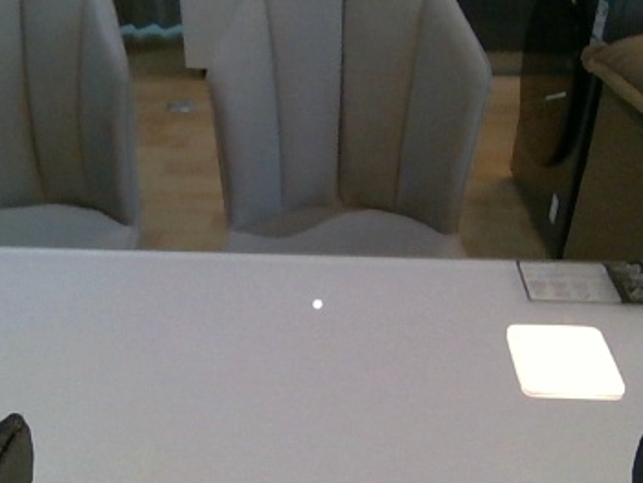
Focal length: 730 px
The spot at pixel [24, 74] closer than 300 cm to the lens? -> Yes
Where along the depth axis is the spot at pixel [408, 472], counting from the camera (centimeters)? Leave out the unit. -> 54.6
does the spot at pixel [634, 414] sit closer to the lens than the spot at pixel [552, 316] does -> Yes
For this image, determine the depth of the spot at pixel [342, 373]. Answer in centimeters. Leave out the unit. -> 64.6
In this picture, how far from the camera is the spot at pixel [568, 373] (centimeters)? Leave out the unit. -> 65.6
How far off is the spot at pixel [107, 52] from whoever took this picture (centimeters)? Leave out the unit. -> 117.8
